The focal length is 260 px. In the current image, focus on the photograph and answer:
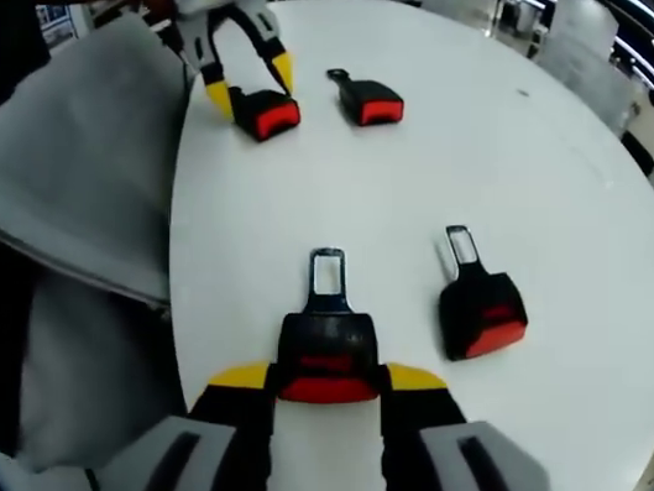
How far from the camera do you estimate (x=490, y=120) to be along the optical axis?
27.1 cm

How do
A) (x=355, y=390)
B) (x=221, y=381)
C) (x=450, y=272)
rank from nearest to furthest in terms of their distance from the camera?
1. (x=221, y=381)
2. (x=355, y=390)
3. (x=450, y=272)

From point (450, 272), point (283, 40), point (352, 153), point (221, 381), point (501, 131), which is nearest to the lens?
point (221, 381)

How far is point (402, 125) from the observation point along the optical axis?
246 millimetres

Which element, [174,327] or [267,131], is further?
[267,131]

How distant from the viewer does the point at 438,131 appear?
0.244 meters

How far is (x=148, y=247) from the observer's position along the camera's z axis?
169 millimetres

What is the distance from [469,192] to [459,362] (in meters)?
0.142

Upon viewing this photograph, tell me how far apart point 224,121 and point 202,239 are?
6.16 inches

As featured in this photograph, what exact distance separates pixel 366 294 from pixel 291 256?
5.4 centimetres

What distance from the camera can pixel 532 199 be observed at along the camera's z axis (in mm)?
202

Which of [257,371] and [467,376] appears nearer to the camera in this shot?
[257,371]

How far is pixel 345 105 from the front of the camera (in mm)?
253

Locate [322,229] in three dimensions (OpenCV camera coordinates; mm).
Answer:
(-3, -11, 179)

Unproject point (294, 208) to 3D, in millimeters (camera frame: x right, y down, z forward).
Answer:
(-23, -27, 188)

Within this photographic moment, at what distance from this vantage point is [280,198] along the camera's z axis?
19.4 cm

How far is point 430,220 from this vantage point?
0.185m

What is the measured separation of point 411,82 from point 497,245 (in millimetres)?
272

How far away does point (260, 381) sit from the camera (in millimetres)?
85

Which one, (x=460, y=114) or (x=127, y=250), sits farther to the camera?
(x=460, y=114)

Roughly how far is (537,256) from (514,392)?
115 millimetres

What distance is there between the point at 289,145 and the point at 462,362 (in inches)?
8.73

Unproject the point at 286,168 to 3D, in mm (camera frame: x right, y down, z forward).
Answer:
(-34, -64, 210)
